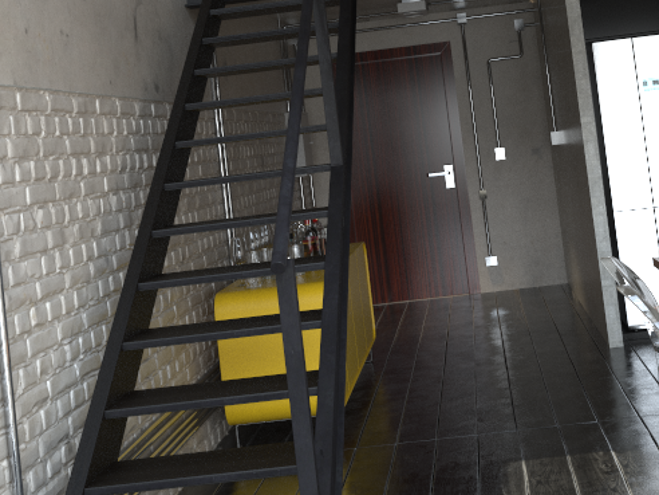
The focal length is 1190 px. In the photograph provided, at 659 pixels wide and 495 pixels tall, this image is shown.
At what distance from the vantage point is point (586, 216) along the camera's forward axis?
7.70 m

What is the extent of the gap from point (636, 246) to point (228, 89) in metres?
2.71

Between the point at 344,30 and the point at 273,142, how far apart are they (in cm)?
337

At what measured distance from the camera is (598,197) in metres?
7.20

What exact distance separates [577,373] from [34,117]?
3.75 meters

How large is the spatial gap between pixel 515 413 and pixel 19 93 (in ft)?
10.3

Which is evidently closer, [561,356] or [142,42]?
[142,42]

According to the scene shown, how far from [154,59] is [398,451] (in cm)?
214

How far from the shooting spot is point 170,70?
19.3 ft

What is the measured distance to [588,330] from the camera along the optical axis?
7960 mm

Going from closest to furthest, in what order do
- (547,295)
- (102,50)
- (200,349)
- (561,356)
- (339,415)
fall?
(339,415), (102,50), (200,349), (561,356), (547,295)

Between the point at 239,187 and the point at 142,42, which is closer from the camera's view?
the point at 142,42

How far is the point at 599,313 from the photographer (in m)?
7.67

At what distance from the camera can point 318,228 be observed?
6651 millimetres

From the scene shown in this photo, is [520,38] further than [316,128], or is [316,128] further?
[520,38]

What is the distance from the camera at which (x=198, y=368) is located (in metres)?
5.94

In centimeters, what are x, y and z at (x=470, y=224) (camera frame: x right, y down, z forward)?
(123, -20, 1039)

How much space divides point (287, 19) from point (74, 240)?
5471 mm

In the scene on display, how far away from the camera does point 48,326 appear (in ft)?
13.3

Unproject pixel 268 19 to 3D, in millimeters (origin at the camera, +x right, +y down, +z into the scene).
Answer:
(-476, -1747, 9055)

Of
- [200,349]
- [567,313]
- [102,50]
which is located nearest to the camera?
[102,50]

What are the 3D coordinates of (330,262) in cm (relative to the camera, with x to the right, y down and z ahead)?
(0, 5, 417)

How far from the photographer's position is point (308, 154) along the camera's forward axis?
9658 mm
